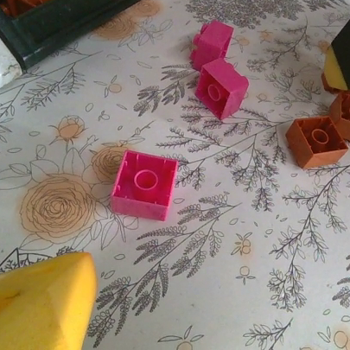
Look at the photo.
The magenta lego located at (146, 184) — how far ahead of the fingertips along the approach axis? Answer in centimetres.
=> 9.2 cm
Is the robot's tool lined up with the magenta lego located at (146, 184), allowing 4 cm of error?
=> nope
